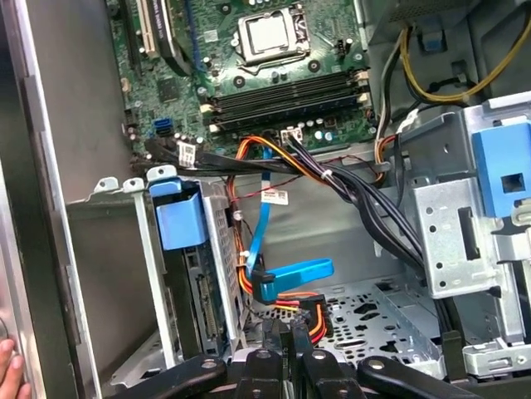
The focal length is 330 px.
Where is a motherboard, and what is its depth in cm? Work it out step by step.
Location: (216, 72)
Edge pixels: (121, 78), (367, 76)
Size in pixels = sqrt((367 - 121)^2 + (78 - 76)^2) = 246 px
Physical size: about 24.1 cm
Depth = focal length * physical size / size in pixels = 330 * 24.1 / 246 = 32.3 cm
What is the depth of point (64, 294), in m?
0.180
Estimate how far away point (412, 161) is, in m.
0.252
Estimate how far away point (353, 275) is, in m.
0.340
